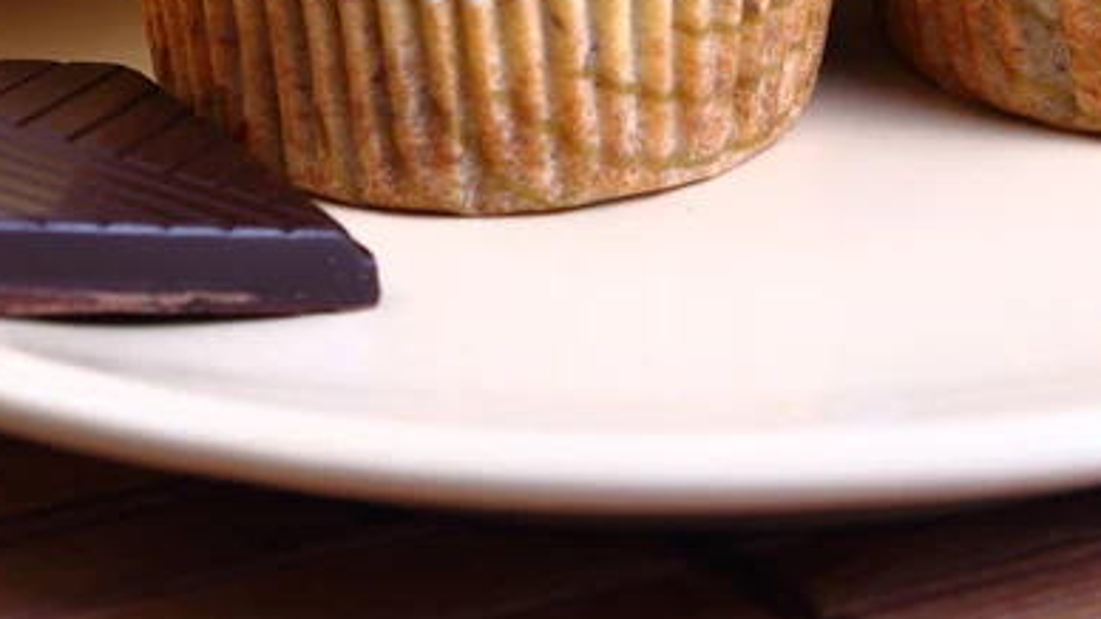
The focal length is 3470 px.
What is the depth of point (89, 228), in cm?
28.9
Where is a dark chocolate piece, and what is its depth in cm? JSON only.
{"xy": [41, 188], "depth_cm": 29.3}
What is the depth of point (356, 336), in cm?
29.7
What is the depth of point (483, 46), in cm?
31.1
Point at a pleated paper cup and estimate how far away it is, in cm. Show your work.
Position in the image: (506, 52)
Edges: (160, 75), (824, 35)
Size in the image = √((824 − 160)² + (75 − 35)²) = 665 px
Real size ≈ 6.1 cm
Distance from the camera = focal length × real size ÷ size in the image = 3470 × 6.1 ÷ 665 = 31.8 cm
